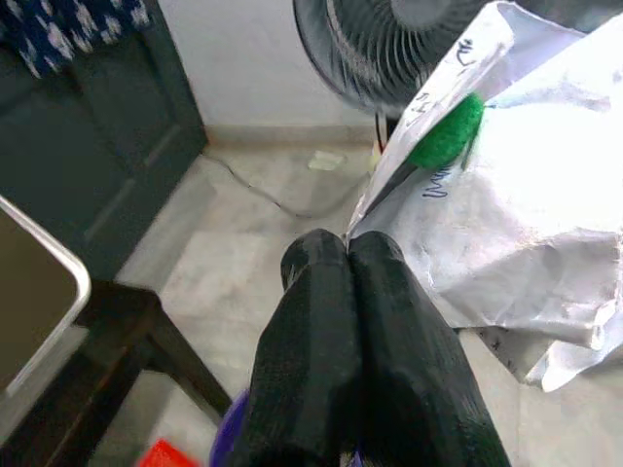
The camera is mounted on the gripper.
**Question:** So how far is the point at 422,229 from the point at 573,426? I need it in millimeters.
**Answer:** 796 mm

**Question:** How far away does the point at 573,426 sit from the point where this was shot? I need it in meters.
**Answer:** 0.688 m

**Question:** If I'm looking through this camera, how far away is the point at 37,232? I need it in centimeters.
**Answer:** 34.6 cm

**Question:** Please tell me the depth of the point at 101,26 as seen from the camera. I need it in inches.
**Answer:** 36.7 in

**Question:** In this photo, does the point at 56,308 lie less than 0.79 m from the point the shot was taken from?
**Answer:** Yes

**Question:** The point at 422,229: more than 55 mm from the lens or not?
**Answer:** Yes

